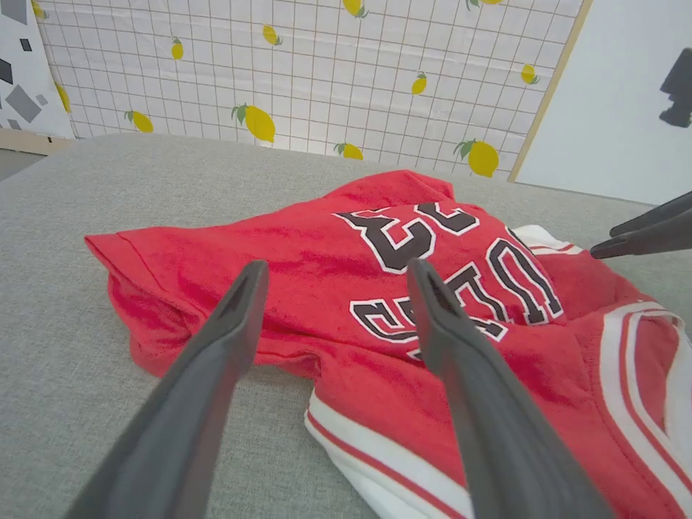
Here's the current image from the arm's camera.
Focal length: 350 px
* **the lemon-print grid panel located at [296, 73] distance from lens:** 805 millimeters
* **depth to the surface at [499, 141]:** 870 millimeters
* **the surface at [263, 192] to the lemon-print grid panel located at [296, 73] straight line:** 615 millimeters
* **the surface at [155, 59] distance to camera:** 806 millimeters
* **the surface at [456, 260] vs the surface at [466, 329] depth delta:** 147 millimeters
* **the surface at [507, 184] depth value:** 429 millimeters
